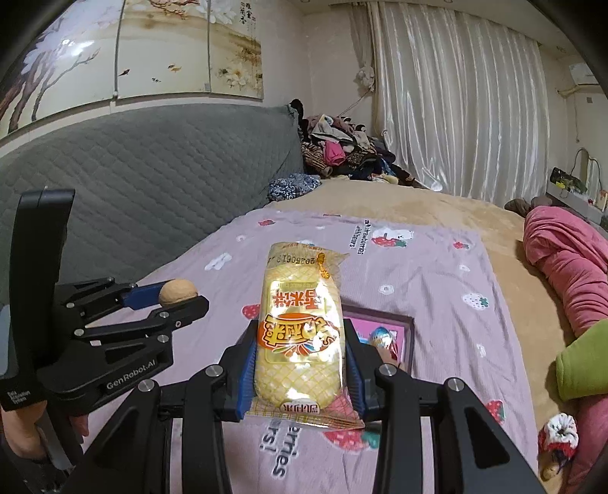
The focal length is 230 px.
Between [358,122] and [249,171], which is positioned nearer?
[249,171]

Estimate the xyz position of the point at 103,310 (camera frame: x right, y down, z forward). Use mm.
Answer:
(-156, 35, 132)

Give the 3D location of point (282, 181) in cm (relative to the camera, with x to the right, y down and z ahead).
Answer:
(-11.7, -50.2, 132.4)

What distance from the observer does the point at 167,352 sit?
106mm

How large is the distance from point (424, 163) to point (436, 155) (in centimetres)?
17.1

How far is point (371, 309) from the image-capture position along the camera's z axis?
449mm

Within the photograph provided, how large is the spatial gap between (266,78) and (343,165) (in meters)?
0.98

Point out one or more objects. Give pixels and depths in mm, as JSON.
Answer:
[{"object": "tray", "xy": [408, 334], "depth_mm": 404}, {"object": "walnut", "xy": [178, 292], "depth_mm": 162}, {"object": "yellow snack packet", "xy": [300, 323], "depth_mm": 99}]

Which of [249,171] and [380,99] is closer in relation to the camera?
[249,171]

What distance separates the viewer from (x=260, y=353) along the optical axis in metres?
0.09

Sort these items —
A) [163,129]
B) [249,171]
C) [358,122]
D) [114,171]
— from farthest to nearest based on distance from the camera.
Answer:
1. [358,122]
2. [249,171]
3. [163,129]
4. [114,171]

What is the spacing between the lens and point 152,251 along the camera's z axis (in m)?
0.69

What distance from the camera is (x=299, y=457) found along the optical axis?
241mm

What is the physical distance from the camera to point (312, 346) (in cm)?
9.2

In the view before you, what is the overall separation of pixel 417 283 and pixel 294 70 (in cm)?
237.4

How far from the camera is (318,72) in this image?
1993 millimetres

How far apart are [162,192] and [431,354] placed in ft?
3.03

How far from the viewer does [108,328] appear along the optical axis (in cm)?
9.6
